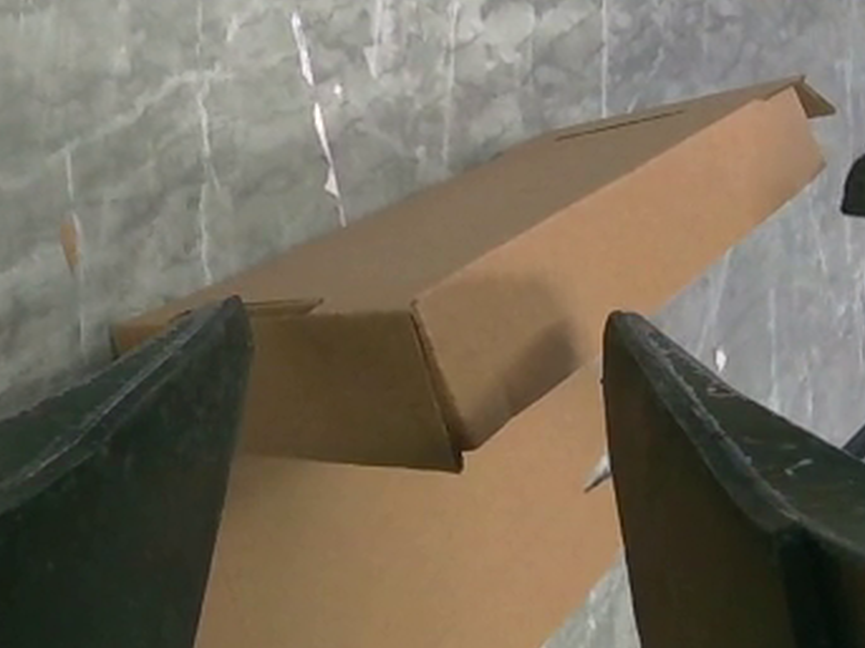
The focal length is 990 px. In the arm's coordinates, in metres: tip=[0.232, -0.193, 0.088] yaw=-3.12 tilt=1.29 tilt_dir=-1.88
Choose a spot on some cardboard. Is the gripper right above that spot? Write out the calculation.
Cardboard: at (427, 318)
Spot straight below the gripper: (421, 327)
Gap right in the image ≈ -0.006 m
Gap up in the image ≈ -0.001 m
Image right, in the arm's axes = (cos(yaw), sin(yaw)) = (cos(-3.12), sin(-3.12)) = (-1.000, -0.022)
Image up, in the arm's axes = (-sin(yaw), cos(yaw)) = (0.022, -1.000)
Move = gap right × image right + gap up × image up = -0.006 × (-1.000, -0.022) + (-0.001) × (0.022, -1.000) = (0.006, 0.001) m
Goal = tip + move = (0.232, -0.193) + (0.006, 0.001) = (0.238, -0.192) m
Length of the move = √(0.006² + 0.001²) = 0.006 m
Lined up (within 0.02 m)? 0.006 < 0.02, so yes
